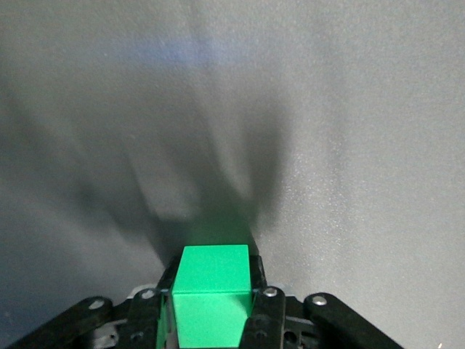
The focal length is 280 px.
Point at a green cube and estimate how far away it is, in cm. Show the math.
Location: (212, 289)
Endpoints: (173, 297), (251, 295)
Size in pixels = √((251 - 173)² + (297 - 295)²) = 78 px
True size ≈ 3.4 cm
Distance = focal length × true size / size in pixels = 280 × 3.4 / 78 = 12.2 cm
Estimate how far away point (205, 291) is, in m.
0.12
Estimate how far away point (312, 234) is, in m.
0.15
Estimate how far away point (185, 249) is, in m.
0.15
